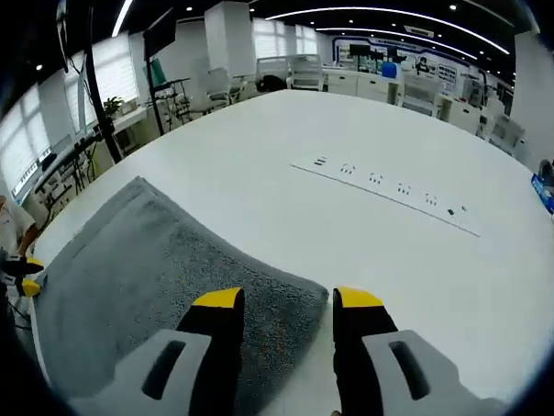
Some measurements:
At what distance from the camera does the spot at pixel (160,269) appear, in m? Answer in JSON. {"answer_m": 0.159}
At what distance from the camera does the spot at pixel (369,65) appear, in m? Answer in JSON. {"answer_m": 3.839}
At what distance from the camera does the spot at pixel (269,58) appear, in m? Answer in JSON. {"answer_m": 2.126}
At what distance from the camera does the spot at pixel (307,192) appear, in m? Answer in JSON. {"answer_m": 0.226}
